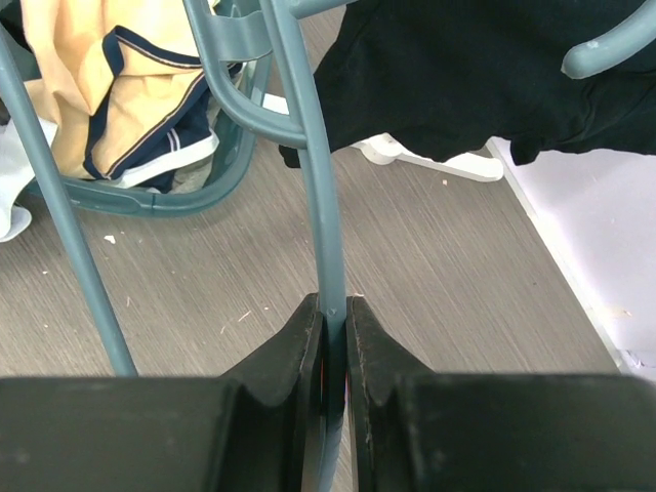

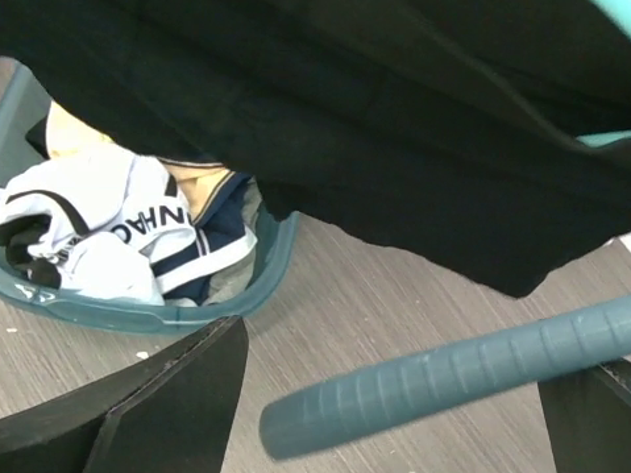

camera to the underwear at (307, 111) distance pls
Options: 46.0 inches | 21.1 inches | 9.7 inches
9.7 inches
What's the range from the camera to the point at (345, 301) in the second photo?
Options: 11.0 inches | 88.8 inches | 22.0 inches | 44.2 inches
22.0 inches
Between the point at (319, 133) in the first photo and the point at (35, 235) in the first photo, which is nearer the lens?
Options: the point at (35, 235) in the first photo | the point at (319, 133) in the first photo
the point at (319, 133) in the first photo
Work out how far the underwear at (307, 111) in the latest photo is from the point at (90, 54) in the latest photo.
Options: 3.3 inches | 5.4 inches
3.3 inches
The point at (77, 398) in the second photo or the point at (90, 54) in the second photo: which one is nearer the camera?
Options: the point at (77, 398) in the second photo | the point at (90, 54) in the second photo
the point at (77, 398) in the second photo
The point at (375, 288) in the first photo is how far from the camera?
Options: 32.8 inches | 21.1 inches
21.1 inches
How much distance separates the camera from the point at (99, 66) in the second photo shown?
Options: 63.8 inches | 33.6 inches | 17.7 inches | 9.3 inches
9.3 inches
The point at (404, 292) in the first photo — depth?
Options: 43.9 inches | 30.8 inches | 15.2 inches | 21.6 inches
21.6 inches
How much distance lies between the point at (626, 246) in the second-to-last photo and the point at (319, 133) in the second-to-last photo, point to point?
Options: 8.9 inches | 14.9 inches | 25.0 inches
25.0 inches
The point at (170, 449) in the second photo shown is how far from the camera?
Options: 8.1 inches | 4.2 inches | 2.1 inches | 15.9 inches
4.2 inches
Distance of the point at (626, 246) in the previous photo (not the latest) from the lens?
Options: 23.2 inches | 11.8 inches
23.2 inches
